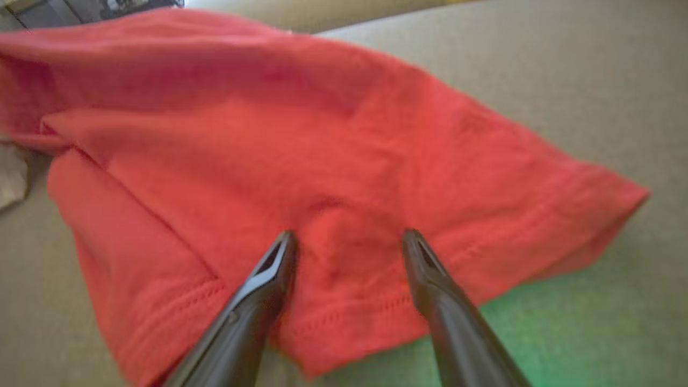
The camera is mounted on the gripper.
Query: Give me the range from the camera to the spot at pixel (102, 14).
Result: Its depth is about 206.5 centimetres.
